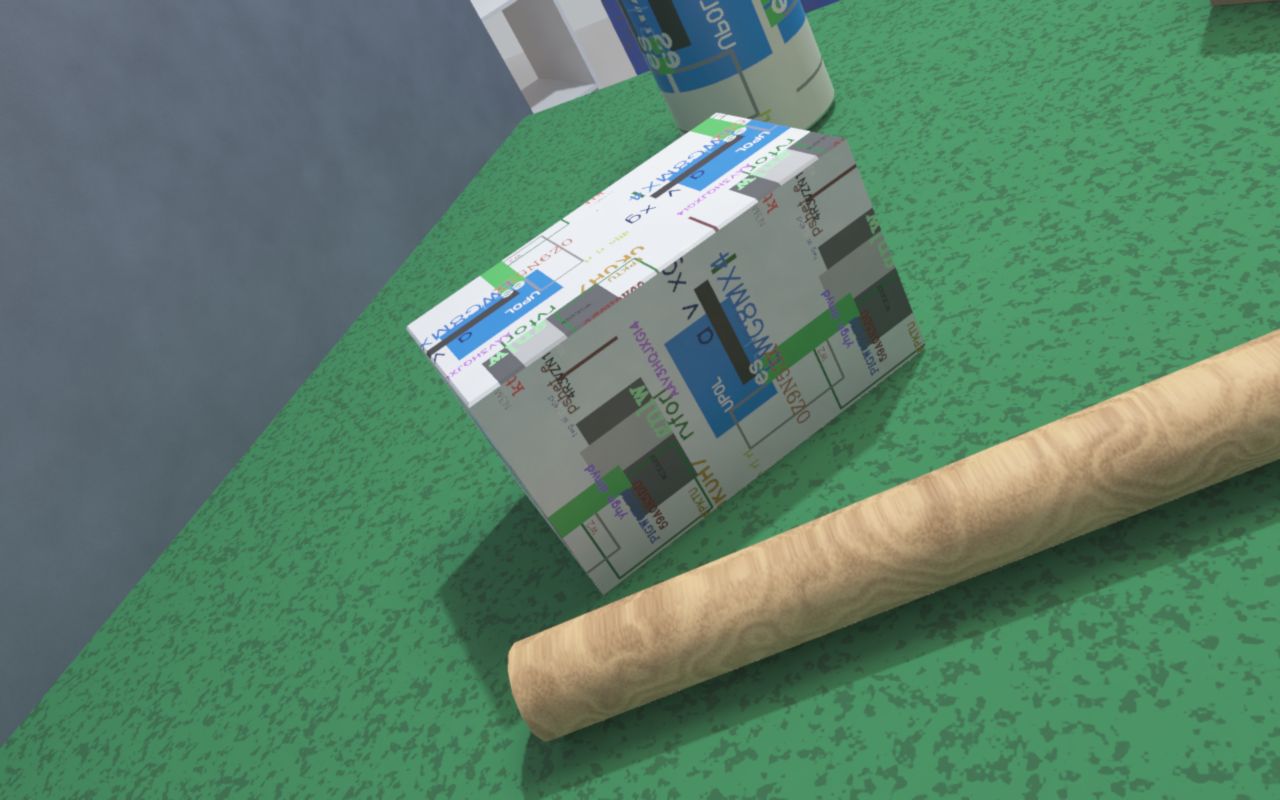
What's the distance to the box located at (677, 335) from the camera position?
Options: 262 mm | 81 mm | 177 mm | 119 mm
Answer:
262 mm
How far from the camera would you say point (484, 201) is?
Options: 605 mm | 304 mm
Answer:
605 mm
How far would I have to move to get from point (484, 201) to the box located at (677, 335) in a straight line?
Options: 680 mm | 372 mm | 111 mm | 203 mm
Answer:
372 mm
